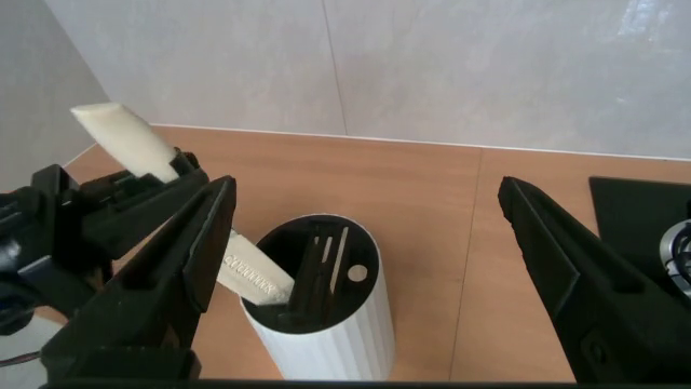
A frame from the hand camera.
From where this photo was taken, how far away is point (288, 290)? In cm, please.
around 34.7 cm
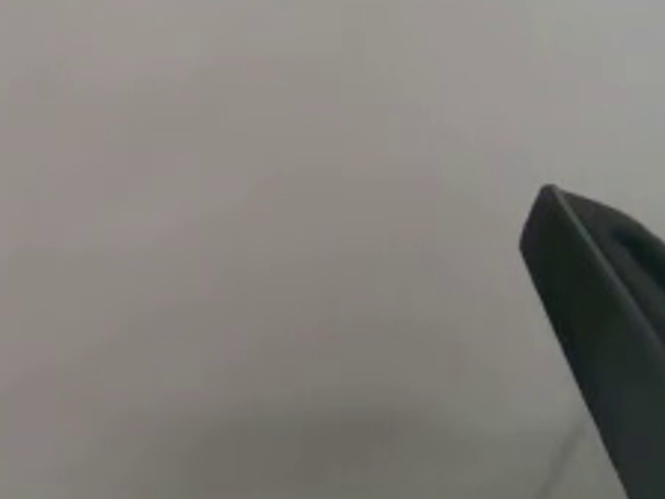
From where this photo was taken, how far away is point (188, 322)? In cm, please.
around 55.7 cm
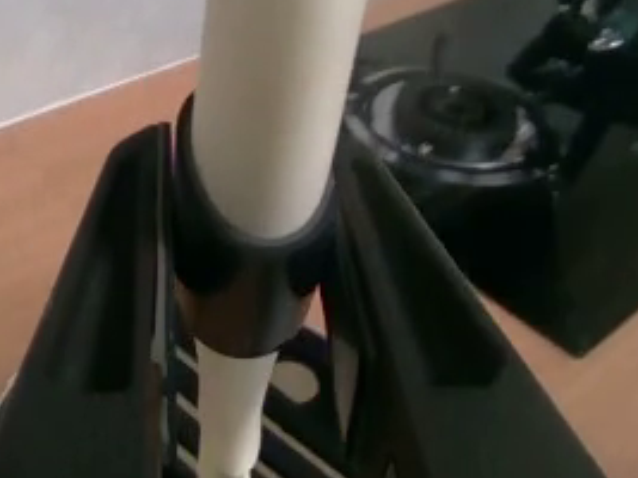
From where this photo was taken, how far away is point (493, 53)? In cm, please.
around 93.6 cm
